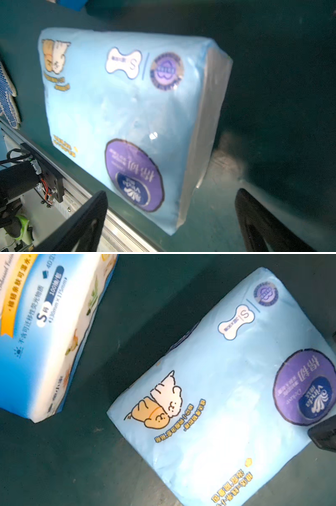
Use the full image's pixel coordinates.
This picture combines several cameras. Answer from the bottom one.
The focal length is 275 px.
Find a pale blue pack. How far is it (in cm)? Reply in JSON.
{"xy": [221, 399], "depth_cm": 16.6}
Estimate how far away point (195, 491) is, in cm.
16.9
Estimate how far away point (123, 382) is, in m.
0.22
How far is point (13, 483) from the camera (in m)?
0.22
